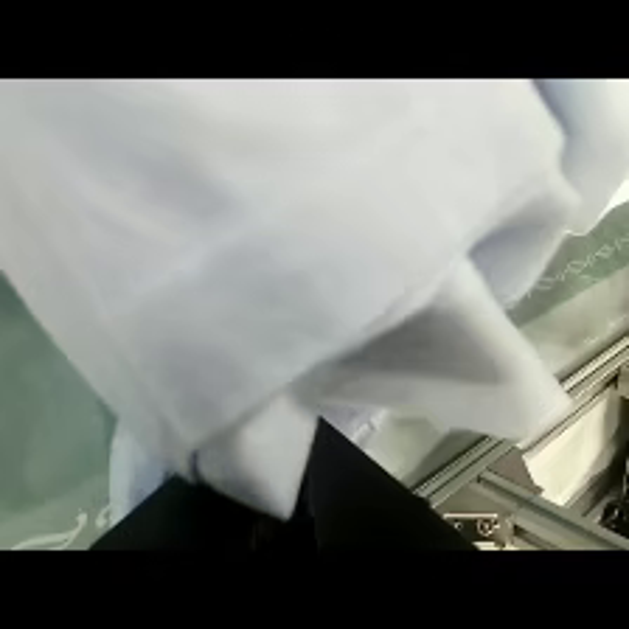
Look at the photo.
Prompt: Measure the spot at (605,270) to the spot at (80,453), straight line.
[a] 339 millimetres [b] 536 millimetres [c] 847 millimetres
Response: [a] 339 millimetres

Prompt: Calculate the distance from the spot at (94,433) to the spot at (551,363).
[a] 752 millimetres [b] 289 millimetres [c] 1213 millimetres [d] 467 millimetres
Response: [b] 289 millimetres

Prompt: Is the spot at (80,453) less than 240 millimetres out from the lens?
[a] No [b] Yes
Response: [b] Yes

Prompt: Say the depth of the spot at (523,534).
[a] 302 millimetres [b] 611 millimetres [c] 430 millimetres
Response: [a] 302 millimetres

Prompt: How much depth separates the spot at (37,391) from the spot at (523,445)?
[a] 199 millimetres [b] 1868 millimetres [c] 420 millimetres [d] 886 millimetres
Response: [a] 199 millimetres

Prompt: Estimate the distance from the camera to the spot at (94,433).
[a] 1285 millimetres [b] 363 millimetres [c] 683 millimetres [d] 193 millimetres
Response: [d] 193 millimetres

